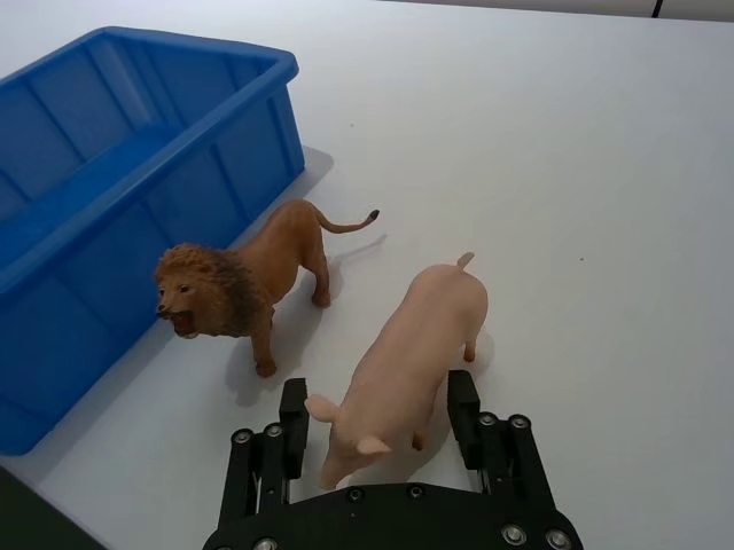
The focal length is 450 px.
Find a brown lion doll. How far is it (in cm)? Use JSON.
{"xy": [247, 276], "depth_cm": 17.0}
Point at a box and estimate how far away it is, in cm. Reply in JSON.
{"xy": [116, 195], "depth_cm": 18.4}
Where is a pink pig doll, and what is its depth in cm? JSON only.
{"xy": [413, 345], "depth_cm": 15.7}
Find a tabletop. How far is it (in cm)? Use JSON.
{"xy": [574, 172], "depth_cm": 26.6}
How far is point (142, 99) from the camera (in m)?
0.343
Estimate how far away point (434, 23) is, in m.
0.418
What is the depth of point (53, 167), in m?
0.310
